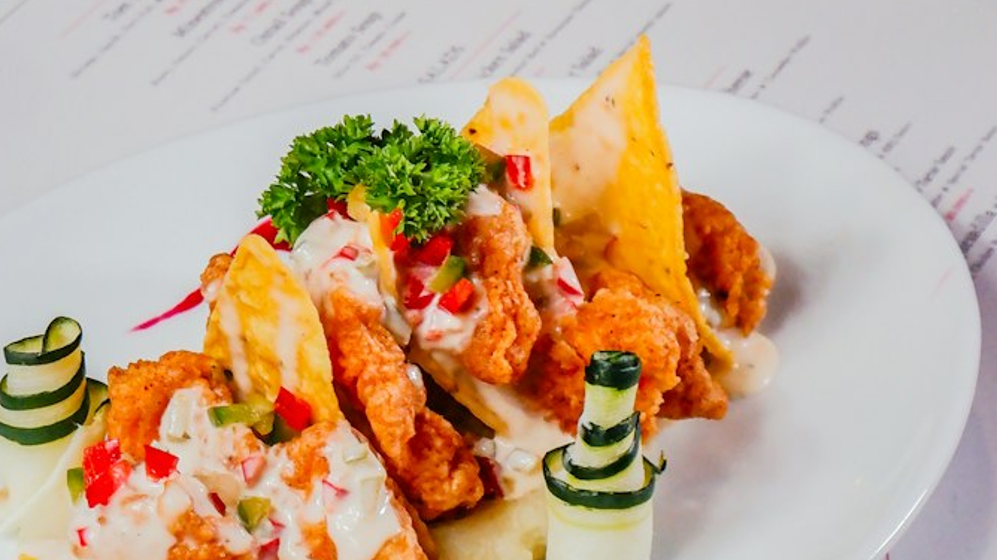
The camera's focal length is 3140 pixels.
### Guess how far the nacho chip seen at (624,187) is from the lens. Report lengths in cm. Roughly is fine. Number only.
75

### Can you tell how far the curly parsley sprig is from the camera? Report lengths in cm. Roughly is fine. Number only.
72

### Please tell me the depth of the fried chicken piece seen at (397,408) as seen from the camera. Report lengths in cm. Roughly is fine. Number only.
70

### Tell me the distance between the curly parsley sprig seen at (379,172) and the plate of food seen at (363,457). Report lengths in cm. Roughly is fine. Number only.
7

### camera to the rolled cucumber slice seen at (599,493) distance pls
Report lengths in cm. Roughly is fine. Number only.
68

